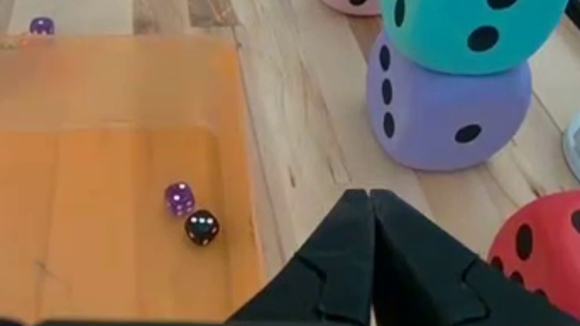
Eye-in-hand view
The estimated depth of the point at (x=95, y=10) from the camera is 43 centimeters.
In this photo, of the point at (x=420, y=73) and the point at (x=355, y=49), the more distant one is the point at (x=355, y=49).
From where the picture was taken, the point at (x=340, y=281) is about 7 centimeters away.
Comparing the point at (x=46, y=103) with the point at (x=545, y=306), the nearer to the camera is the point at (x=545, y=306).
